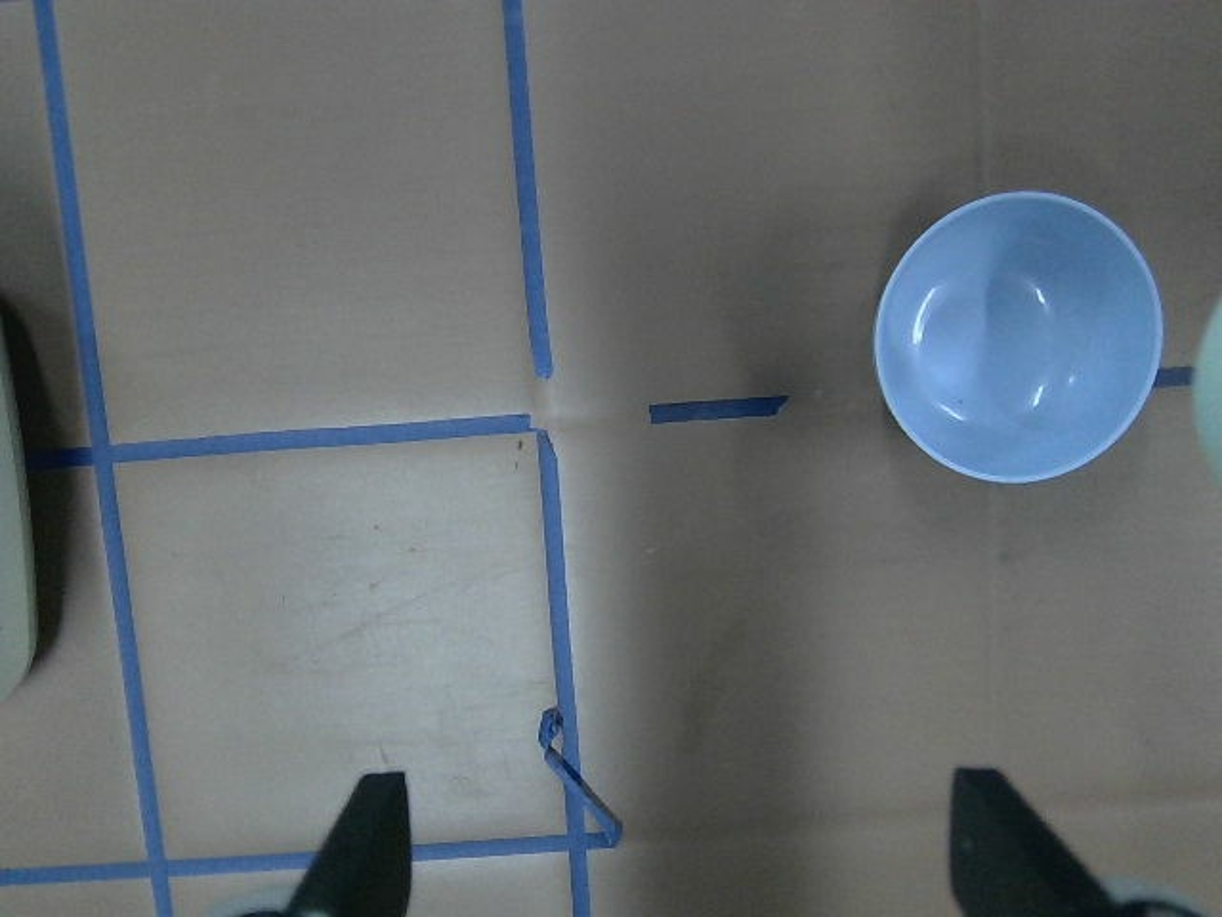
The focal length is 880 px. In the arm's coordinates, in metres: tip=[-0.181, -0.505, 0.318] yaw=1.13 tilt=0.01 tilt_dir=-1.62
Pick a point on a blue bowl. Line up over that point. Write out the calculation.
Blue bowl: pixel (1020, 314)
Going straight down, the gripper lands at: (642, 504)
Gap right in the image ≈ 0.198 m
Gap up in the image ≈ 0.099 m
Image right, in the arm's axes = (cos(yaw), sin(yaw)) = (cos(1.13), sin(1.13)) = (0.427, 0.904)
Image up, in the arm's axes = (-sin(yaw), cos(yaw)) = (-0.904, 0.427)
Move = gap right × image right + gap up × image up = 0.198 × (0.427, 0.904) + 0.099 × (-0.904, 0.427) = (-0.005, 0.221) m
New position = tip + move = (-0.181, -0.505) + (-0.005, 0.221) = (-0.186, -0.284) m
Length of the move = √((-0.005)² + 0.221²) = 0.221 m
Lined up before the move (within 0.02 m)? 0.221 ≥ 0.02, so no
